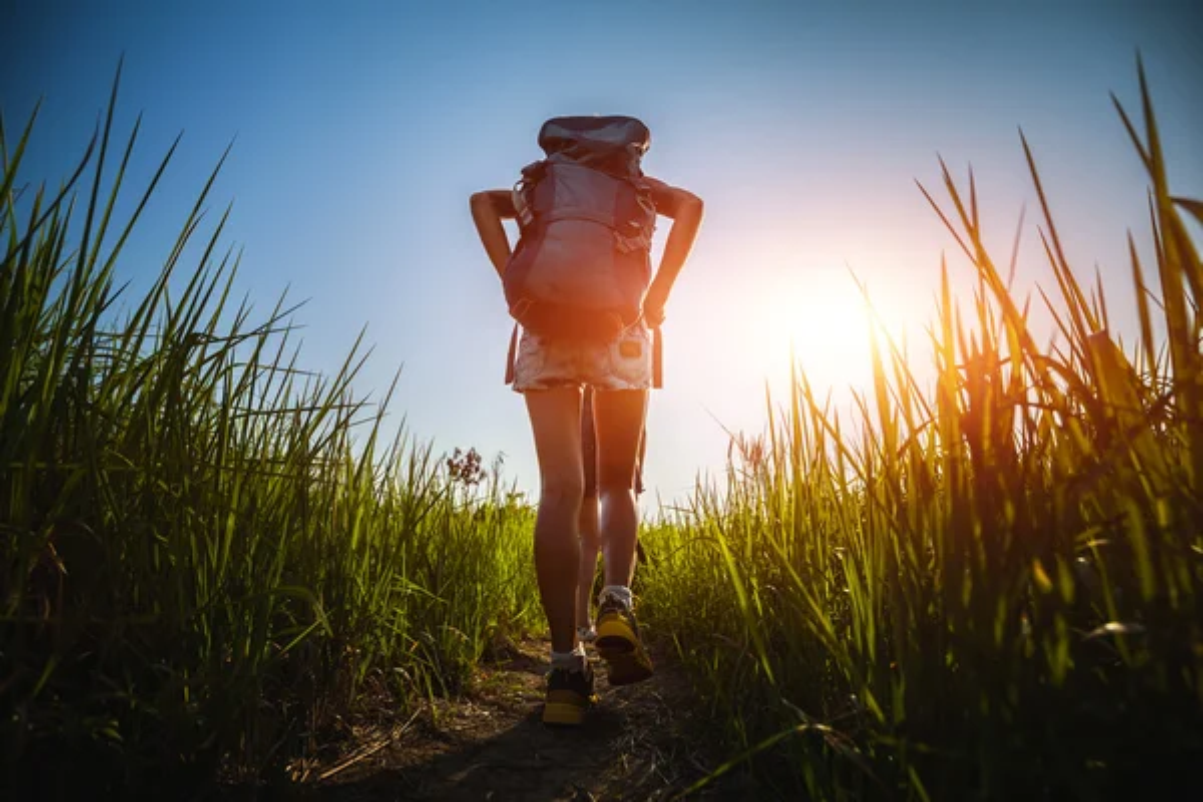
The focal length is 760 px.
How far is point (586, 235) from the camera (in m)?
2.081
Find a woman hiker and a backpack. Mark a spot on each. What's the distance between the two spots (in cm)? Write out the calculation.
Woman hiker: pixel (574, 371), depth ≈ 208.4 cm
Backpack: pixel (582, 231), depth ≈ 208.7 cm
Gap across the image ≈ 38.6 cm
Depth gap = 208.7 − 208.4 = 0.3 cm
Total distance = √(gap across the image² + depth gap²) = √(38.6² + 0.3²) = 38.6 cm
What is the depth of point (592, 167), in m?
2.239
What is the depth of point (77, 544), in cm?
114.7
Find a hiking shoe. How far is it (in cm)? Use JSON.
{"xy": [620, 644], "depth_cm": 191.1}
